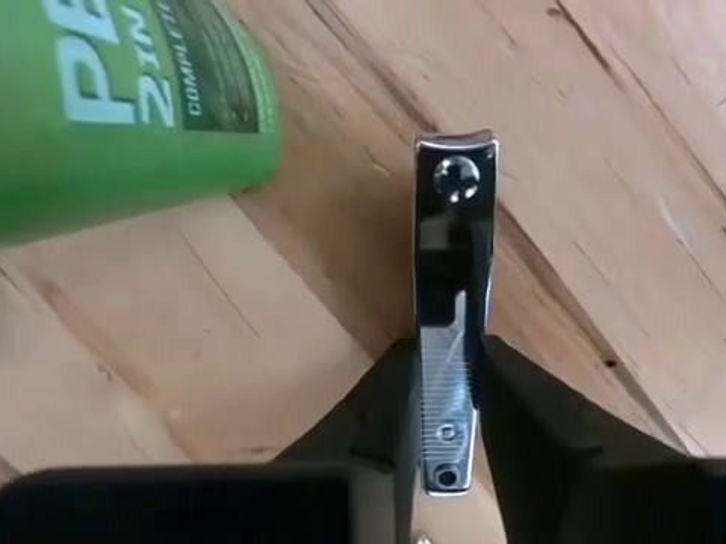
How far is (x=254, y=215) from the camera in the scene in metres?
0.09

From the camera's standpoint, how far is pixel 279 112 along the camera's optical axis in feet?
0.28

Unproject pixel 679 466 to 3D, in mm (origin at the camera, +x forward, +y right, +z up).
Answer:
(37, 25, -16)

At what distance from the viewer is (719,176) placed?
0.08 metres

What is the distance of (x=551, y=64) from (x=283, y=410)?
0.08 m

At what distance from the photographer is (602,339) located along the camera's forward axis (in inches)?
3.60

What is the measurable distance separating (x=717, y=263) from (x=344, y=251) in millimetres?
70

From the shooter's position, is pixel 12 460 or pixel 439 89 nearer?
pixel 439 89

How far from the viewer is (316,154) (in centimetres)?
8.7

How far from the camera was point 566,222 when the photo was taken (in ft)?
0.28

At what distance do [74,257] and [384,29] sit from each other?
7.1 centimetres

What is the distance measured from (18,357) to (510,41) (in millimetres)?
111

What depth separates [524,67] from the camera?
3.14 inches

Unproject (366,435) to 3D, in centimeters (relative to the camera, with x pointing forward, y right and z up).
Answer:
(6.4, 0.1, -2.1)

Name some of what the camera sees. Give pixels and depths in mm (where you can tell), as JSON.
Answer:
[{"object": "nail clipper", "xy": [452, 301], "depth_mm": 88}, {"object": "green bottle", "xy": [62, 106]}]

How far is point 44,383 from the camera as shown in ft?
0.34

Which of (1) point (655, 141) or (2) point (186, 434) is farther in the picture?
(2) point (186, 434)
